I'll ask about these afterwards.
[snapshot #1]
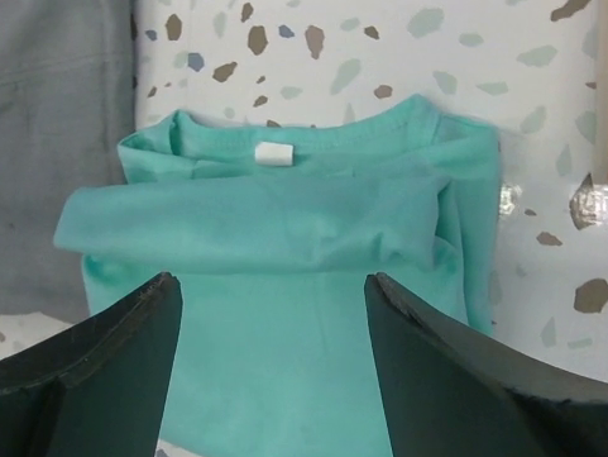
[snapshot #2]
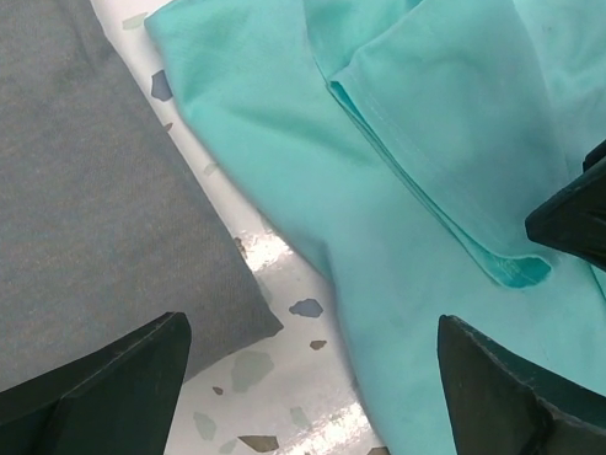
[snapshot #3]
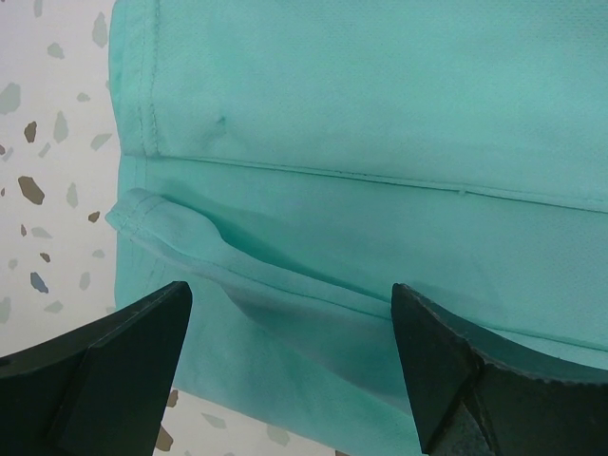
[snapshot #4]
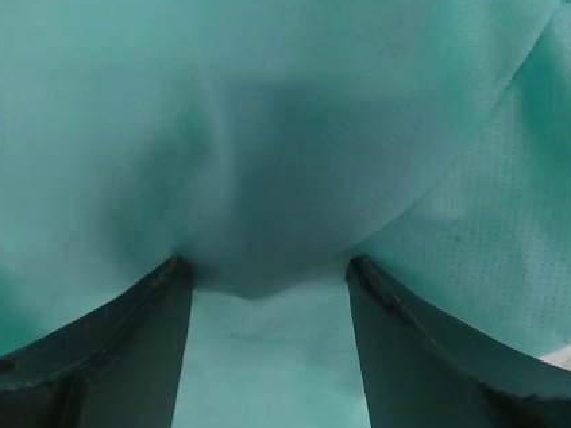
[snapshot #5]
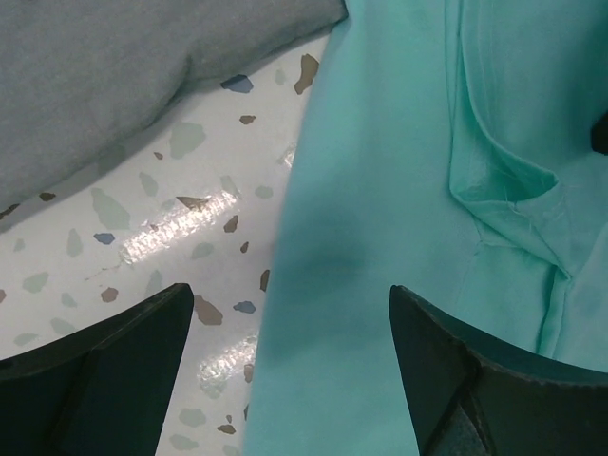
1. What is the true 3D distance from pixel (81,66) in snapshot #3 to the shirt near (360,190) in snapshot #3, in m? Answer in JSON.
{"answer_m": 0.164}
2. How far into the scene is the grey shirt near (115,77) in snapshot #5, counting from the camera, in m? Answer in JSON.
{"answer_m": 0.168}
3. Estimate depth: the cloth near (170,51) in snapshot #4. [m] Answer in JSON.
{"answer_m": 0.115}
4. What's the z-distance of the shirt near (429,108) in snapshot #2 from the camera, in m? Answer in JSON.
{"answer_m": 0.243}
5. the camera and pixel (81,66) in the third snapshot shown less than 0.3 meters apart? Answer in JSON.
{"answer": true}
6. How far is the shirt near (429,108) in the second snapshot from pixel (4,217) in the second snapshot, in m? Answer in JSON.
{"answer_m": 0.196}
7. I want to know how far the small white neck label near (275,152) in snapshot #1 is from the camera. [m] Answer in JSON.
{"answer_m": 0.307}
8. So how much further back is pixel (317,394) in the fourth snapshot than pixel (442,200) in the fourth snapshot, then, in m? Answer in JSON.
{"answer_m": 0.039}
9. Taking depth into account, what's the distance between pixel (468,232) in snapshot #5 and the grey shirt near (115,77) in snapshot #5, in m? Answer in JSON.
{"answer_m": 0.183}
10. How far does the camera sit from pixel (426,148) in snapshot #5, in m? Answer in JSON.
{"answer_m": 0.178}
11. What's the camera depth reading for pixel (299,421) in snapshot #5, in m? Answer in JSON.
{"answer_m": 0.207}
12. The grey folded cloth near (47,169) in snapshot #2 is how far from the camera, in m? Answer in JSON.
{"answer_m": 0.202}
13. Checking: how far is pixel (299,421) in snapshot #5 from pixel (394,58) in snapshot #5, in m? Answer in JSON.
{"answer_m": 0.197}
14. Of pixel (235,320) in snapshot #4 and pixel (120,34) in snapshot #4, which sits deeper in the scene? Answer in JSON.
{"answer": "pixel (235,320) in snapshot #4"}
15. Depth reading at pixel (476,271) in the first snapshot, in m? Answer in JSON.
{"answer_m": 0.250}
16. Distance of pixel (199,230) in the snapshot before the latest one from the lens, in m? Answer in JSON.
{"answer_m": 0.139}
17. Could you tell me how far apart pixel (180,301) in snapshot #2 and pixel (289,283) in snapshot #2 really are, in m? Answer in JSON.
{"answer_m": 0.053}
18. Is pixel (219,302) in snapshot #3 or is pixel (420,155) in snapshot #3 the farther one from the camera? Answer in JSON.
{"answer": "pixel (219,302) in snapshot #3"}
